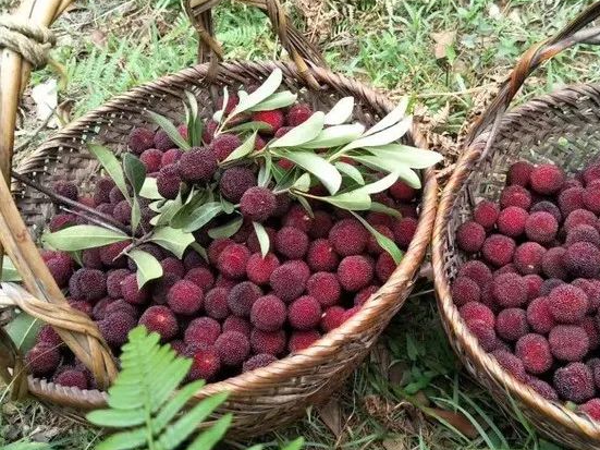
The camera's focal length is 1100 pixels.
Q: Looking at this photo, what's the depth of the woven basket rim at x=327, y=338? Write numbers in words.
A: sixty-six centimetres
